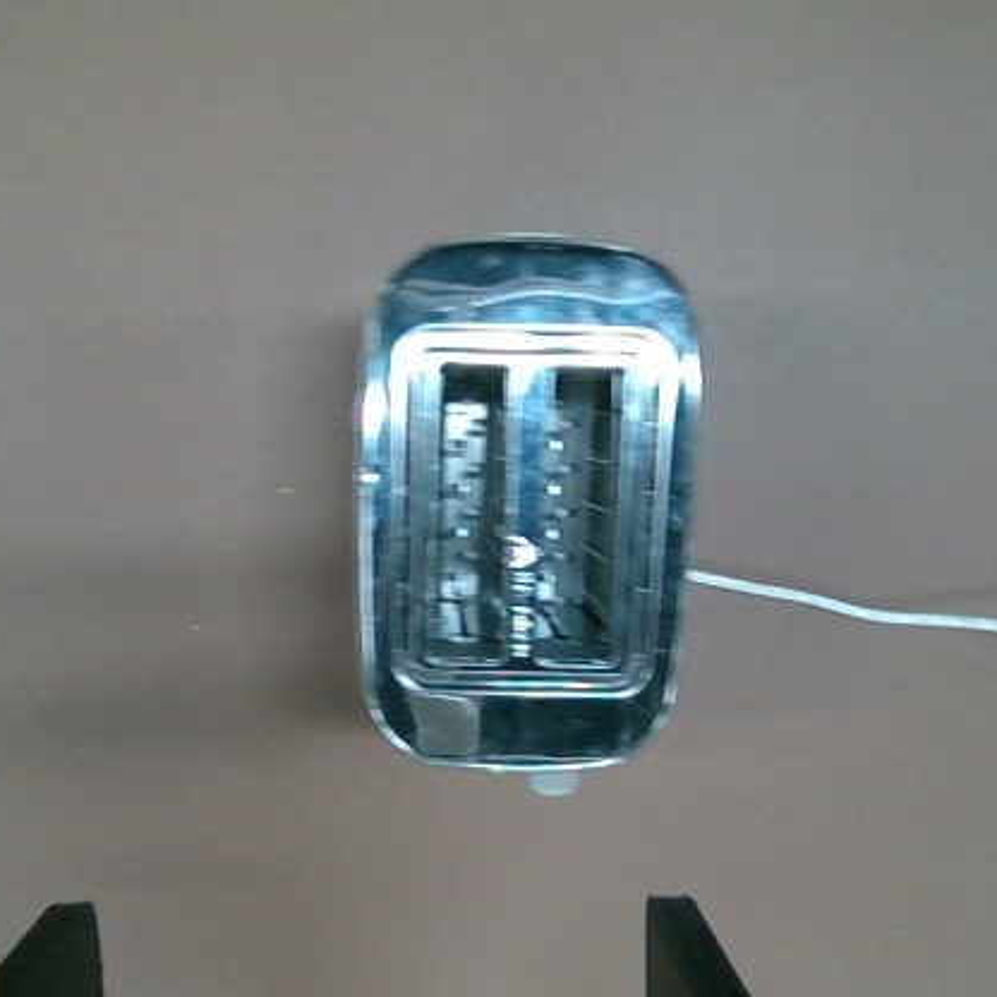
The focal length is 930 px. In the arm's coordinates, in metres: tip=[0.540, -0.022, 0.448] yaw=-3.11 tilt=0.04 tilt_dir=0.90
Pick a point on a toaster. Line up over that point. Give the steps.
Toaster: pixel (530, 564)
Spot straight below the gripper: (419, 622)
Gap right in the picture ≈ 0.052 m
Gap up in the picture ≈ 0.026 m
Picture right, in the arm's axes = (cos(yaw), sin(yaw)) = (cos(-3.11), sin(-3.11)) = (-1.000, -0.032)
Picture up, in the arm's axes = (-sin(yaw), cos(yaw)) = (0.032, -1.000)
Move = gap right * picture right + gap up * picture up = 0.052 * (-1.000, -0.032) + 0.026 * (0.032, -1.000) = (-0.051, -0.028) m
New position = tip + move = (0.540, -0.022) + (-0.051, -0.028) = (0.489, -0.050) m
Length of the move = sqrt((-0.051)^2 + (-0.028)^2) = 0.058 m
Lined up before moving (within 0.02 m)? 0.058 >= 0.02, so no
